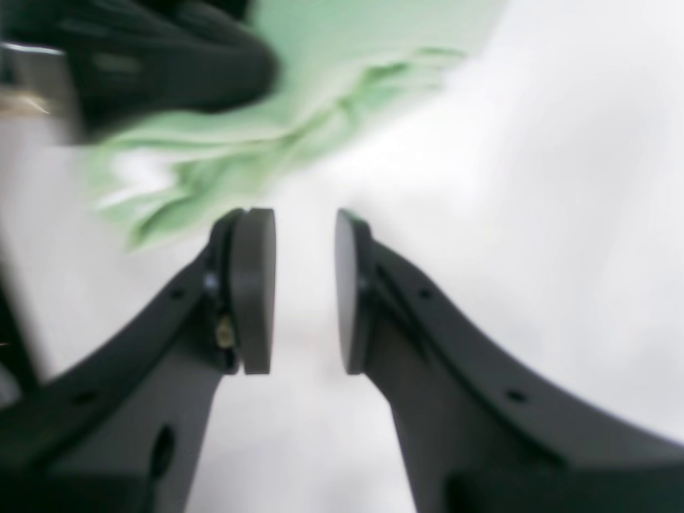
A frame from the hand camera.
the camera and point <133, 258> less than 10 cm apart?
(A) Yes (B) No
B
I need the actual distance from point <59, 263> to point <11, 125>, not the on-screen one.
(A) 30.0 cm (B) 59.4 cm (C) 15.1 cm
C
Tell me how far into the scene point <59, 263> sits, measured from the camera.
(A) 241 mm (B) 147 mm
A
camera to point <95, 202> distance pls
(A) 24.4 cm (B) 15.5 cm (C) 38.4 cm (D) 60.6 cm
A
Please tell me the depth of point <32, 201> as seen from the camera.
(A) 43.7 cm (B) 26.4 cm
B
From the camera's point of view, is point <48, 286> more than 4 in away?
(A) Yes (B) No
A
